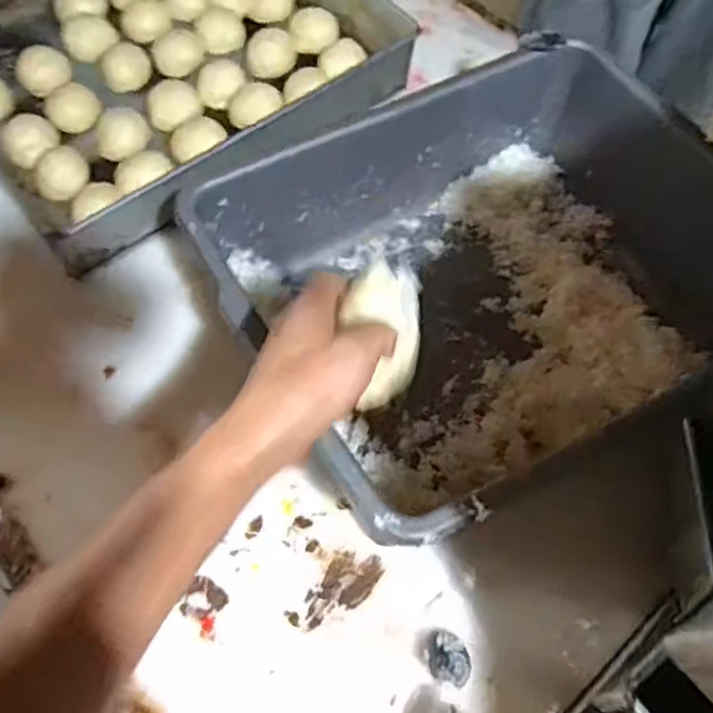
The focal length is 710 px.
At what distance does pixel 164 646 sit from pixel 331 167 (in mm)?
385

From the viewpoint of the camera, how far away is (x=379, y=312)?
1.270 feet

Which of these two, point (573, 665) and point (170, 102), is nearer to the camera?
point (573, 665)

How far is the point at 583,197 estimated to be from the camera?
0.696 meters

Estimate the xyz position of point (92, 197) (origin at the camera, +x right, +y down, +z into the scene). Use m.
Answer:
(-0.241, -0.144, 0.634)

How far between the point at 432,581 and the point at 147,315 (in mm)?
323

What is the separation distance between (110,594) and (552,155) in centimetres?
56.4

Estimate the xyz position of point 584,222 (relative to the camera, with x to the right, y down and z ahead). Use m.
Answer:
(0.206, -0.121, 0.684)

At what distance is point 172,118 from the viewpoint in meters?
0.697

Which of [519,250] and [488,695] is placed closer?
[488,695]

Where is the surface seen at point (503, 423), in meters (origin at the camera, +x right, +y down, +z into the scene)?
(0.113, 0.054, 0.570)

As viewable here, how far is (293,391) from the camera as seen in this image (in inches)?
13.48

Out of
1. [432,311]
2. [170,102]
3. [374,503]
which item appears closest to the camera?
[374,503]

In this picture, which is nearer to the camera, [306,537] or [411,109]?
[306,537]

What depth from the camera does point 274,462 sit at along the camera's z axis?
1.132ft

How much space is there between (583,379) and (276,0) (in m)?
0.534

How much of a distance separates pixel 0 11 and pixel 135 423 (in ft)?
1.711

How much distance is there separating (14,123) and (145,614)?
52.8 centimetres

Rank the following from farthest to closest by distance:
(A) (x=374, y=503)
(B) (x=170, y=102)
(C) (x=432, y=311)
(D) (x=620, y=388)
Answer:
(B) (x=170, y=102)
(C) (x=432, y=311)
(D) (x=620, y=388)
(A) (x=374, y=503)

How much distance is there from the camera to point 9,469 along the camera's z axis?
1.709ft

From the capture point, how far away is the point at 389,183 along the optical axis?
24.61 inches

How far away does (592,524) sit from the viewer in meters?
0.528

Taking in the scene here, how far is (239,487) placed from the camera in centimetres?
34.1
